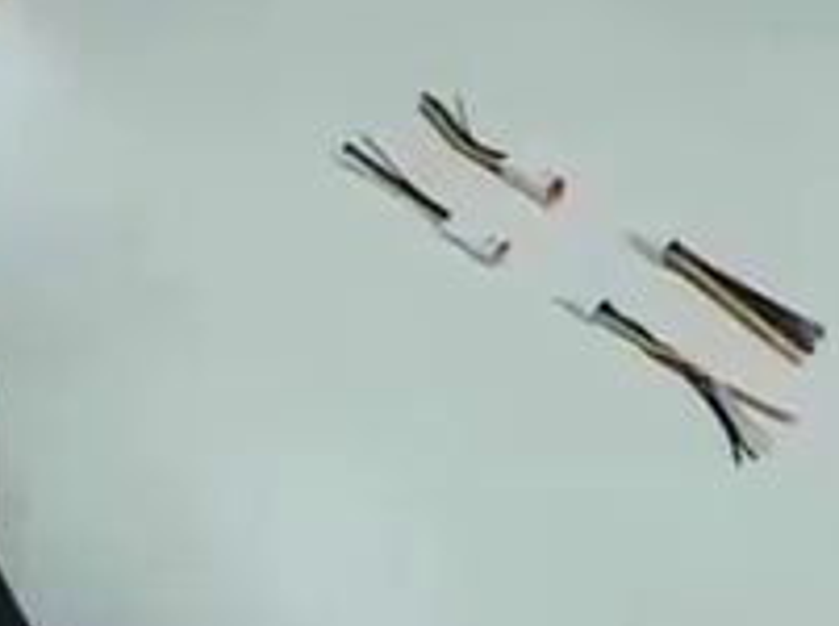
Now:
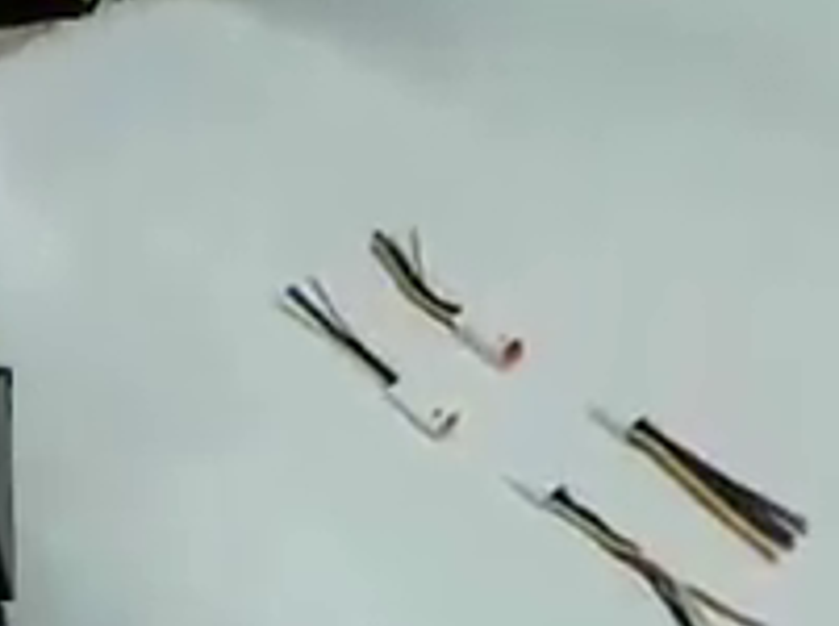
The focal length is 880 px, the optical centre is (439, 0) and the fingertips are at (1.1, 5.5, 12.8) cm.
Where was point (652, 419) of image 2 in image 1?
[683, 243]
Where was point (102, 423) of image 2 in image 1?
[160, 267]
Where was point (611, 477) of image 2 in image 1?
[649, 293]
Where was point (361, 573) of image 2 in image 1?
[424, 382]
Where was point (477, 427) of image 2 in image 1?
[526, 254]
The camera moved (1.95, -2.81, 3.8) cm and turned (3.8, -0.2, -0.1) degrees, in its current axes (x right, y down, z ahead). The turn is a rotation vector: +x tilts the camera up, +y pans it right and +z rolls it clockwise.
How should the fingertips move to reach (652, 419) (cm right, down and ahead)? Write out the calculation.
Same point in image 1: (683, 243)
Lens distortion: too large to triangulate
Estimated depth ≈ 26.3 cm
Right of the camera ≈ 7.1 cm
Down from the camera ≈ 14.0 cm
Offset = (right, down, depth) − fingertips = (7.1, 14.0, 26.3) − (1.1, 5.5, 12.8) = (6.0, 8.5, 13.5) cm
Would closing now pinch that exact spot? no
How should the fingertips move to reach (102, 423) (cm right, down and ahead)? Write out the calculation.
Same point in image 1: (160, 267)
Lens distortion: too large to triangulate
Estimated depth ≈ 28.2 cm
Right of the camera ≈ -12.5 cm
Down from the camera ≈ 15.7 cm
Offset = (right, down, depth) − fingertips = (-12.5, 15.7, 28.2) − (1.1, 5.5, 12.8) = (-13.6, 10.2, 15.4) cm
Would closing now pinch that exact spot? no
